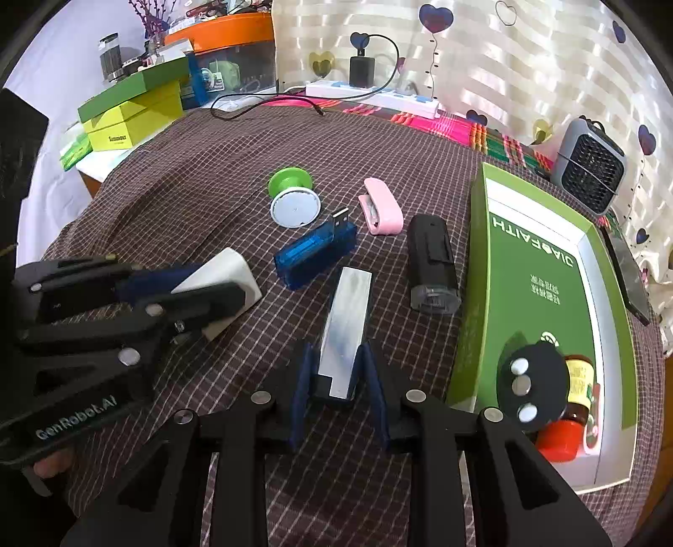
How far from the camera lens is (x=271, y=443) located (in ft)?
0.212

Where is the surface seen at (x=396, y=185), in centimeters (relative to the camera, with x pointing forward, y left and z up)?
(21.4, -5.4, 8.6)

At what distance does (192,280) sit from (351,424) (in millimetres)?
104

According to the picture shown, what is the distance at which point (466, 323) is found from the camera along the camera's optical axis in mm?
127

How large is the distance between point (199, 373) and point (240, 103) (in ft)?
1.692

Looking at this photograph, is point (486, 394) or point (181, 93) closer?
point (486, 394)

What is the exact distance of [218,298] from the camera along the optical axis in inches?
4.29

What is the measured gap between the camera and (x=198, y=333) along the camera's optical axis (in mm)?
129

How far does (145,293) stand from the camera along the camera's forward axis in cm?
10.3

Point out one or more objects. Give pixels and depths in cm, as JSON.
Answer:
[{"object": "flat silver metal bar", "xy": [346, 324], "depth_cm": 13.0}, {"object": "green-and-white suction knob", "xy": [294, 195], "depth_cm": 15.8}, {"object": "open green cardboard box", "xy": [480, 269], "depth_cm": 13.1}, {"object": "blue translucent USB stick", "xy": [313, 254], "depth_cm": 14.3}, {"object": "pink clip", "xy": [380, 206], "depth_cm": 16.3}, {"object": "desk", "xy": [202, 177], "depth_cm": 22.7}]

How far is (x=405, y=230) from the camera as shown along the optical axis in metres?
0.181

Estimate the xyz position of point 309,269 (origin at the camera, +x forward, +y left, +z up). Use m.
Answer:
(0.148, 0.014, 0.007)

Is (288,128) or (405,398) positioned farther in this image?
(288,128)

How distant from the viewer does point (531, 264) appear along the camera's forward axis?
0.540 feet

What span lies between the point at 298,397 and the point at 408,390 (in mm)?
38

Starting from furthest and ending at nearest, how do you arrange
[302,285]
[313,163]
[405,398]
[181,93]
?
[181,93] > [313,163] > [302,285] > [405,398]

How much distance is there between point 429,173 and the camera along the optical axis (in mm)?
236

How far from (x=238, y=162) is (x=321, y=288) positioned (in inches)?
7.22
